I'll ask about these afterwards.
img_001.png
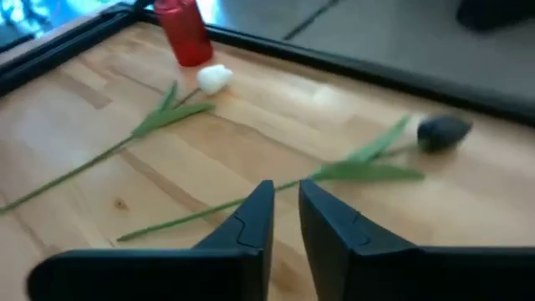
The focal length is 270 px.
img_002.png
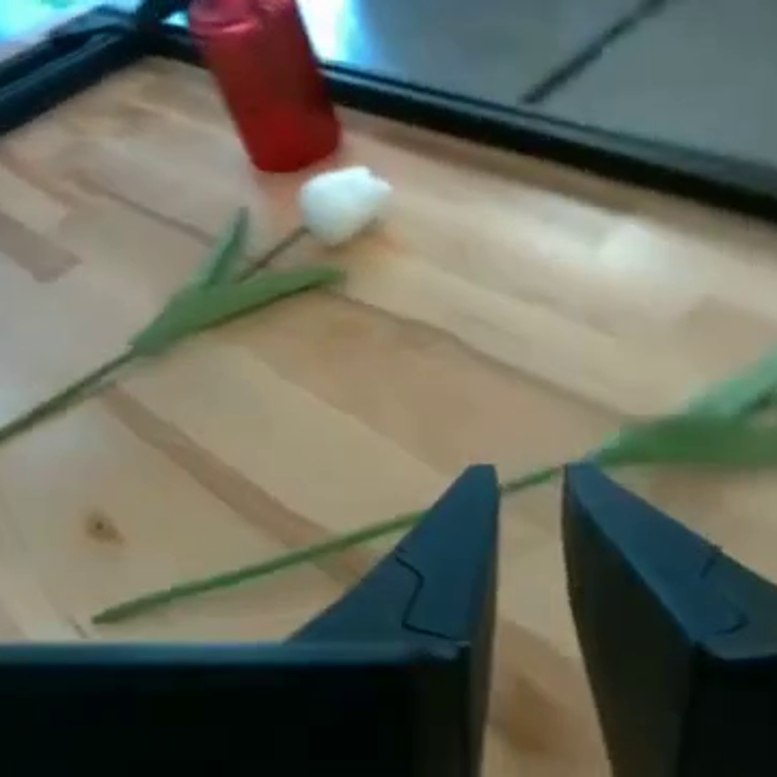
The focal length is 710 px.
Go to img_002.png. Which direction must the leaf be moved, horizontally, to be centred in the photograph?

Left.

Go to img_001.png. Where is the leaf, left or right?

Right.

